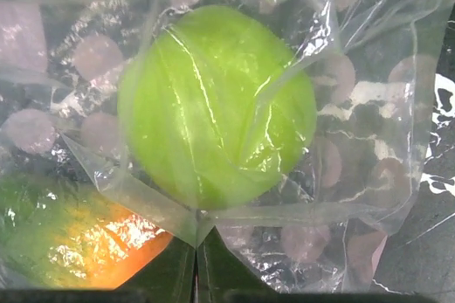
| the round green apple @ <217, 120> width, estimated (m) | 0.077 |
| the round green apple @ <217, 120> depth (from camera) (m) | 0.143 |
| depth of the bag (m) | 0.142 |
